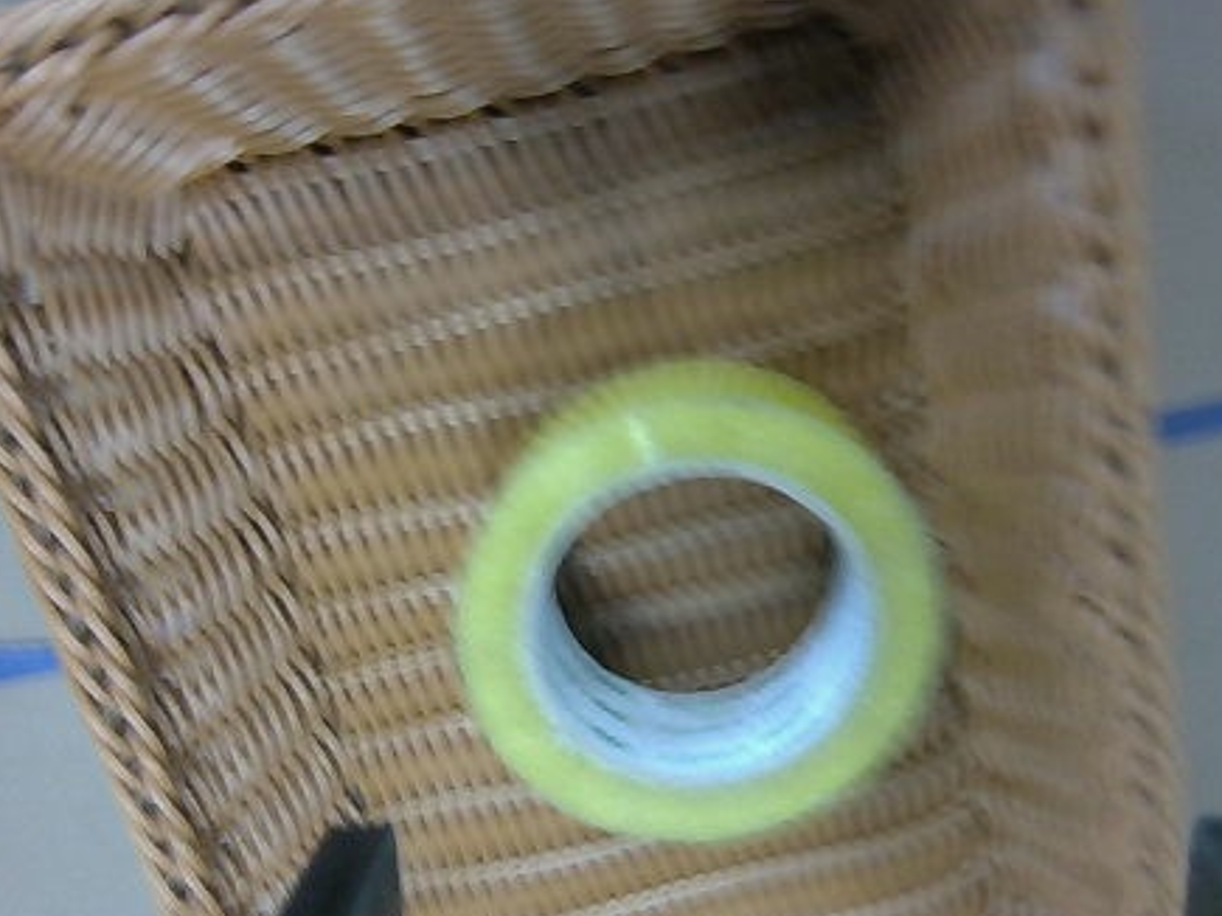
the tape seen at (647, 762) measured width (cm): 11
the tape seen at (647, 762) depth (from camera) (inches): 12
